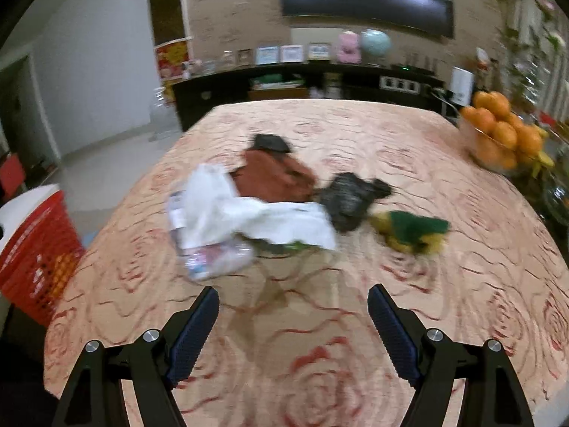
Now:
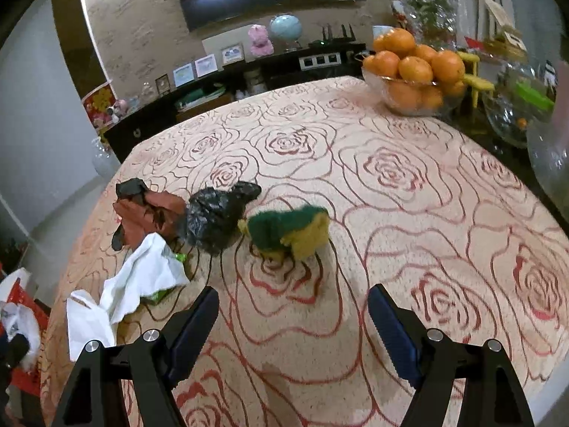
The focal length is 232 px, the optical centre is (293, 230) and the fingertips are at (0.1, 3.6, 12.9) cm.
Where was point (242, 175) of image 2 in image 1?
[359, 172]
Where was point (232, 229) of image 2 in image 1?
[361, 216]
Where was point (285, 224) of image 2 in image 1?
[432, 226]
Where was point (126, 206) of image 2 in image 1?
[260, 158]
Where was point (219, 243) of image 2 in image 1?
[355, 224]
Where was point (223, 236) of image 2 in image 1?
[357, 219]
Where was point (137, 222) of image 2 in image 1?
[269, 177]
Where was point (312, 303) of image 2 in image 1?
[427, 293]
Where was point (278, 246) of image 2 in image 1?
[415, 242]
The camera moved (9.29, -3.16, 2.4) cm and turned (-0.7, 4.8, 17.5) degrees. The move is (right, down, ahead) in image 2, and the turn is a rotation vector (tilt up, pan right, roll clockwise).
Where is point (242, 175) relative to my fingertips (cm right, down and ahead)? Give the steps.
Match in image 1: (359, 172)
Lens distortion: small
With the camera's turn undone = (359, 172) rotated by (0.7, -4.8, -17.5) degrees = (318, 156)
Parallax in x = 318 - 242 = 76 px
Pixels from centre = 318 - 293 = 25 px
Depth = (focal length · move right - pixels from centre · move ahead) / parallax = (232 · 9.29 - 25 · 2.4) / 76 = (2155.28 - 60) / 76 = 2095.28 / 76 = 27.6 cm
Right of the camera ≈ -6.3 cm
Down from the camera ≈ -6.9 cm
Offset = (right, down, depth) - fingertips = (-6.3, -6.9, 27.6) - (0.1, 3.6, 12.9) = (-6.4, -10.5, 14.7) cm
Between the fingers? no
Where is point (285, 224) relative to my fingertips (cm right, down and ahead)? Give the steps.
Match in image 1: (432, 226)
Lens distortion: too large to triangulate
Estimated depth ≈ 14.5 cm
Right of the camera = (x - centre x) · depth / focal length = (285 - 293) · 14.5 / 232 = -0.5 cm
Down from the camera = (y - centre y) · depth / focal length = (224 - 230) · 14.5 / 232 = -0.4 cm
Offset = (right, down, depth) - fingertips = (-0.5, -0.4, 14.5) - (0.1, 3.6, 12.9) = (-0.6, -4.0, 1.6) cm
Between the fingers? no
